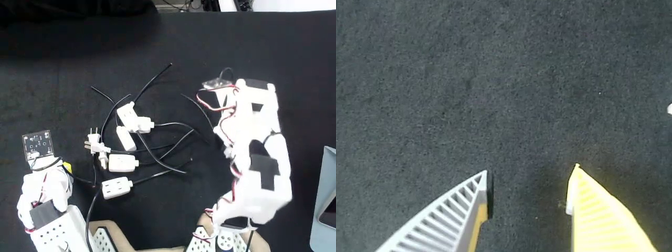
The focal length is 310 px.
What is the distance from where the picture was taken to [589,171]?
0.490ft

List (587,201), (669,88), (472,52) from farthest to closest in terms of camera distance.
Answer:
(472,52)
(669,88)
(587,201)

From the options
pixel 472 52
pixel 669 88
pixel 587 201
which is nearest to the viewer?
pixel 587 201

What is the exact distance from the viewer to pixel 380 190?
166 millimetres

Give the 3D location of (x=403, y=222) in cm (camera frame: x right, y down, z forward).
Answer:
(-5.3, 5.1, 16.1)

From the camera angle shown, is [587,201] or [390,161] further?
[390,161]

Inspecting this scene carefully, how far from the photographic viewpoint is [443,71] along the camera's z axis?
0.571 ft

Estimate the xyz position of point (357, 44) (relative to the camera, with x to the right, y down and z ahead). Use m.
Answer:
(-0.089, -0.050, 0.188)

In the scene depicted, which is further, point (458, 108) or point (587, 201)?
point (458, 108)

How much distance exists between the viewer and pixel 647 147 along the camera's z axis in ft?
0.48

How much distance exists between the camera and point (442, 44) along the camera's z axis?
0.583ft

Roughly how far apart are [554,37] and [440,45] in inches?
2.58

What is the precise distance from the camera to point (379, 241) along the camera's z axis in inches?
6.33

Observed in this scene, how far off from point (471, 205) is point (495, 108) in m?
0.07

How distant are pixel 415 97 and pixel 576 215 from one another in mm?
112

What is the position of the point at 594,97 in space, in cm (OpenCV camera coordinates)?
(4.6, -1.4, 15.6)

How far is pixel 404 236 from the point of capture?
0.292 ft

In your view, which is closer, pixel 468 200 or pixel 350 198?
pixel 468 200

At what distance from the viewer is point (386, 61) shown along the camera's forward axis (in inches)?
7.17

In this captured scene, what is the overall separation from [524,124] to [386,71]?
0.09 metres

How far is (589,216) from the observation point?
0.333 feet

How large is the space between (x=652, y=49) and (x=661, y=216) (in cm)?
8.2

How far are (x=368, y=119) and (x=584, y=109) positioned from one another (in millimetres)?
120
